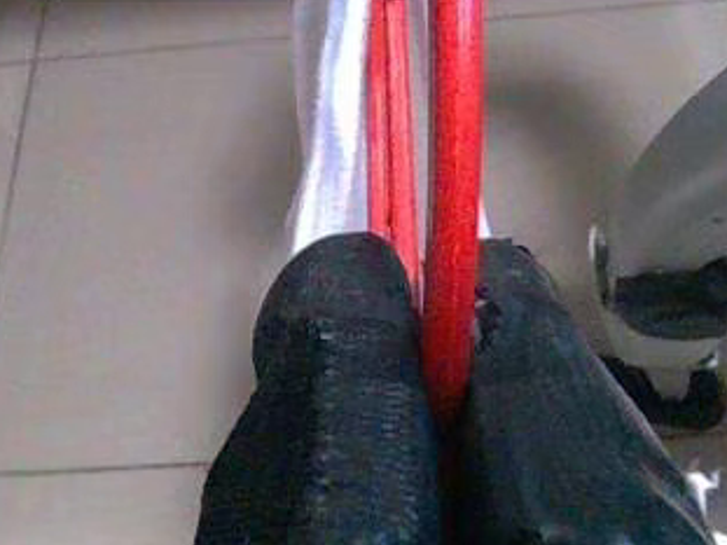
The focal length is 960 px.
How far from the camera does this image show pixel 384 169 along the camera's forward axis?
0.132 metres

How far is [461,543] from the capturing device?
65 mm

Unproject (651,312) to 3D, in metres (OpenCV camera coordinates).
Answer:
(0.198, 0.027, 0.667)

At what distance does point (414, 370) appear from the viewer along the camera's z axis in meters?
0.069

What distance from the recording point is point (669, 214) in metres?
0.580

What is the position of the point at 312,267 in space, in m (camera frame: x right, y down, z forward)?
(-0.004, 0.000, 0.078)

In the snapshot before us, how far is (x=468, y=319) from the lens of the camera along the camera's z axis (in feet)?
0.234

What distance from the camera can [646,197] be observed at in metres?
0.603

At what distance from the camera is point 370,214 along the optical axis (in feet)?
0.434

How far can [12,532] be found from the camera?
921 mm

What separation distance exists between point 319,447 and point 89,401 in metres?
0.964

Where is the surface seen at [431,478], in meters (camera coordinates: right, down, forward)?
(0.004, 0.013, 0.063)

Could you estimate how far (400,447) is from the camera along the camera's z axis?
0.063m
